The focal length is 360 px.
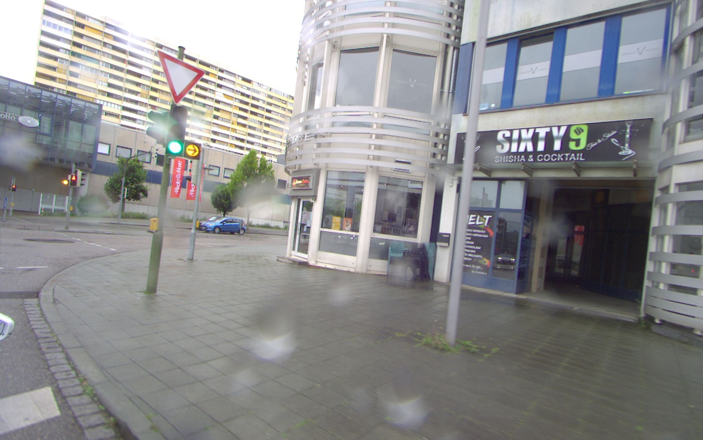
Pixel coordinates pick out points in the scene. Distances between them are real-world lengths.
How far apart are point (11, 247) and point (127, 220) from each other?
29.9 m

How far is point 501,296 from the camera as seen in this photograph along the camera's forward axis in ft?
30.4

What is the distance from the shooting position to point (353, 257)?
1178 cm

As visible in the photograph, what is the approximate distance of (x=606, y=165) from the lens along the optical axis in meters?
8.53

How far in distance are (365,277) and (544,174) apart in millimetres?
5795

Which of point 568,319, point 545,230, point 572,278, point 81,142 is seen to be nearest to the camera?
point 568,319

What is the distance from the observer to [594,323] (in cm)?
705

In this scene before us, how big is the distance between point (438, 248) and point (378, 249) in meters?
1.92

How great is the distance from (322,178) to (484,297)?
641 cm

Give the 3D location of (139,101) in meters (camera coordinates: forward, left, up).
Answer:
(6.00, 3.54, 2.05)

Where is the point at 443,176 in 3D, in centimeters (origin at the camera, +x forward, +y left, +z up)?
(1149, -286, 164)

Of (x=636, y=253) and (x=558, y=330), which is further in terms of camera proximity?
(x=636, y=253)

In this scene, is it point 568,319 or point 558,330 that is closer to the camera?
point 558,330

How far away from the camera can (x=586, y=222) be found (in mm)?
16051

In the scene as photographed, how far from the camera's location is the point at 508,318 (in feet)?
22.4

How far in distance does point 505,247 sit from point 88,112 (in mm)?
45580

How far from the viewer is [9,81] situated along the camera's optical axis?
3448 cm

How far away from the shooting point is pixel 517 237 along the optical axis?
989 cm

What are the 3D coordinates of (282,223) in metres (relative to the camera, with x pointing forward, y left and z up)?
(64.42, 12.50, 1.15)

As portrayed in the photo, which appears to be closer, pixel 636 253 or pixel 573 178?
pixel 573 178

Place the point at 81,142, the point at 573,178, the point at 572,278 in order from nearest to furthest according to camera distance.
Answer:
the point at 573,178, the point at 572,278, the point at 81,142

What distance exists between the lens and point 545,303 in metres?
8.94

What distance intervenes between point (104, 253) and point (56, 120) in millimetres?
37153
